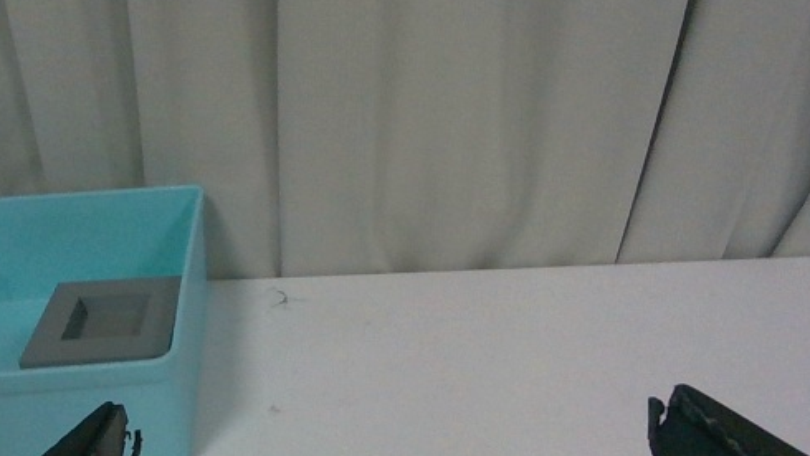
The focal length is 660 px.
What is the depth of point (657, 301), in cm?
57.7
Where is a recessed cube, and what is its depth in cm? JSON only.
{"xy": [93, 319], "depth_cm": 44.6}
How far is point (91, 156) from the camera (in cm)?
54.9
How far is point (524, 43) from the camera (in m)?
0.51
